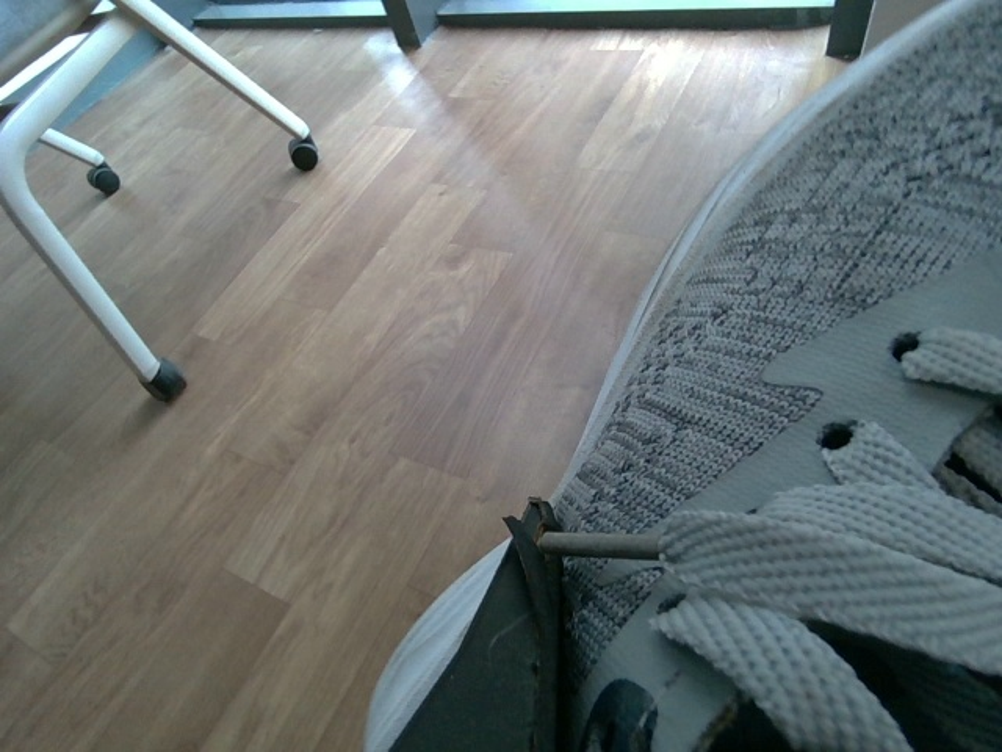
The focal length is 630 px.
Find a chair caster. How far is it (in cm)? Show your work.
Pixel: (168, 383)
Opposite edges: (154, 397), (177, 368)
Span in the image = sqrt((177 - 154)^2 + (397 - 368)^2) = 37 px
Physical span: about 5.1 cm
Distance from the camera = focal length * physical span / span in the image = 630 * 5.1 / 37 = 86.8 cm
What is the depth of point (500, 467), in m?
0.682
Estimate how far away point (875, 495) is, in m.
0.068
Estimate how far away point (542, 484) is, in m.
0.660
